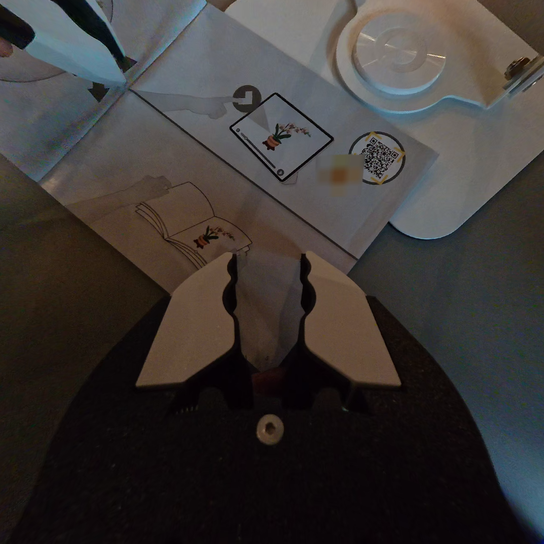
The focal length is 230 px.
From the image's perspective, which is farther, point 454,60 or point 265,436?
point 454,60

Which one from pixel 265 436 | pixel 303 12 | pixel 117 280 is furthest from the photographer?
pixel 303 12

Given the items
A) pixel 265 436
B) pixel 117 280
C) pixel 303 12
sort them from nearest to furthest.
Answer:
pixel 265 436, pixel 117 280, pixel 303 12

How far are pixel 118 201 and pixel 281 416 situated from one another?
162 millimetres

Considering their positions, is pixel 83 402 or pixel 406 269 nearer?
pixel 83 402

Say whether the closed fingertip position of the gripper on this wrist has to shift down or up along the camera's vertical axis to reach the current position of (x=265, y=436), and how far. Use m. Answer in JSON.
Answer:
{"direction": "down", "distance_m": 0.047}

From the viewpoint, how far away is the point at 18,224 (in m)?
0.147

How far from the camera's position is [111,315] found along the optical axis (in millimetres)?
140

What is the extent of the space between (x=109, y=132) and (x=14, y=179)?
0.069 m

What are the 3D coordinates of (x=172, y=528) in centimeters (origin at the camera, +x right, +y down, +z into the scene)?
(-1.6, 4.2, 3.7)

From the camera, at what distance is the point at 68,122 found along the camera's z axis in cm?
15.6

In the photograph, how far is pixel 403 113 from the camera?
155 mm

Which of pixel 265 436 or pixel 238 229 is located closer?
pixel 265 436

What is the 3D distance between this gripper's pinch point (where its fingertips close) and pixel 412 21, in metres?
0.187

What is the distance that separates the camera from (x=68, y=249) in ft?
0.475

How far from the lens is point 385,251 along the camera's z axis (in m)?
0.145

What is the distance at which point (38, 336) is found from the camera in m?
0.138

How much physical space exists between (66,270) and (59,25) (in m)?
0.130

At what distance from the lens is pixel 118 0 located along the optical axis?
0.168 meters

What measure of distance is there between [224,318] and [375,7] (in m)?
0.237

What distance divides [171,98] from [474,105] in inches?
8.17

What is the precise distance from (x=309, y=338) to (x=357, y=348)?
15mm

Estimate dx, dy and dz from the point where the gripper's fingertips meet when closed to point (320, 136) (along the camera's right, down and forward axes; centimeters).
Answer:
(3.4, -8.1, 1.0)

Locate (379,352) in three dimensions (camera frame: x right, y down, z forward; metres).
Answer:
(0.033, 0.025, 0.071)

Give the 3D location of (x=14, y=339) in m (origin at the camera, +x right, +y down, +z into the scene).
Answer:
(-0.155, 0.041, 0.137)

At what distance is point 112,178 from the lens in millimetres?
151

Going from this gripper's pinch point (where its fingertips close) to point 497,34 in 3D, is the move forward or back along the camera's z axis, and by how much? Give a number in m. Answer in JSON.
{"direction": "forward", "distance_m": 0.019}
